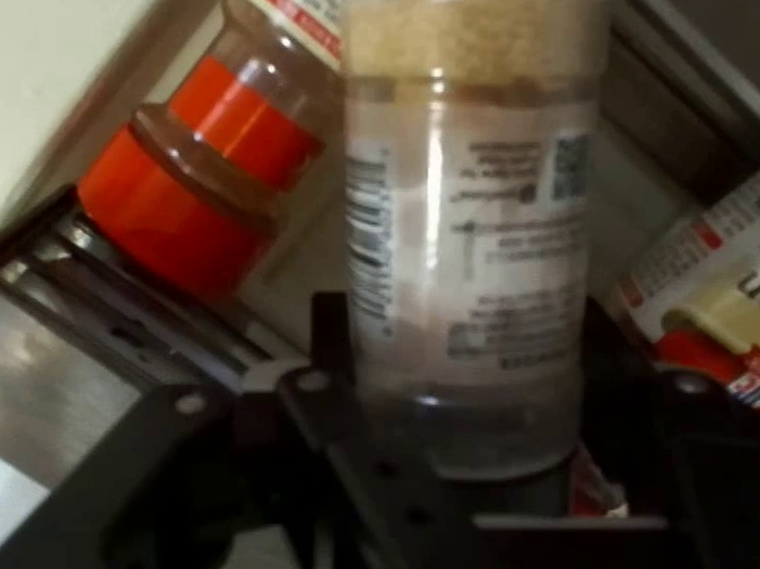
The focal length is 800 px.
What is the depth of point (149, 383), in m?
0.144
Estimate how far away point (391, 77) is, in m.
0.123
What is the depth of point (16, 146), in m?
0.185
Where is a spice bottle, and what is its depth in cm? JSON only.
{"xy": [474, 55], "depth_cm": 11.7}
